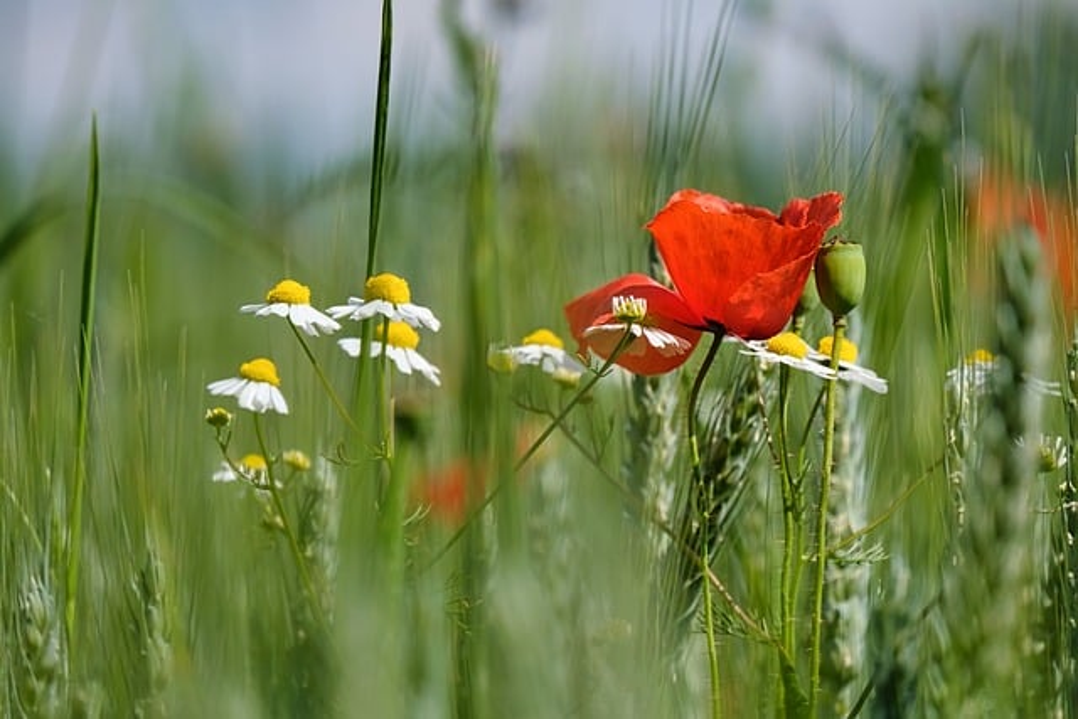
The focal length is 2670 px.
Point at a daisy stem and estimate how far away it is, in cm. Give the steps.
Position in the image: (789, 521)
Opposite edges: (785, 366), (785, 692)
Span in the image = 692 - 366 = 326 px
Physical span: about 7.3 cm
Depth = focal length * physical span / span in the image = 2670 * 7.3 / 326 = 59.8 cm
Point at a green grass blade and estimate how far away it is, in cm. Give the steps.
Position in the image: (85, 386)
Opposite edges: (69, 659), (95, 118)
Span in the image = sqrt((95 - 69)^2 + (659 - 118)^2) = 542 px
Physical span: about 12.6 cm
Depth = focal length * physical span / span in the image = 2670 * 12.6 / 542 = 62.1 cm
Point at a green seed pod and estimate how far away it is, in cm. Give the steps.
Position in the image: (839, 276)
Opposite edges: (839, 315), (841, 243)
Span in the image = sqrt((841 - 839)^2 + (315 - 243)^2) = 72 px
Physical span: about 1.6 cm
Depth = focal length * physical span / span in the image = 2670 * 1.6 / 72 = 59.3 cm
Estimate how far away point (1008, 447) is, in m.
0.51
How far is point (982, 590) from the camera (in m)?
0.51
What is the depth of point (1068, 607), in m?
0.58
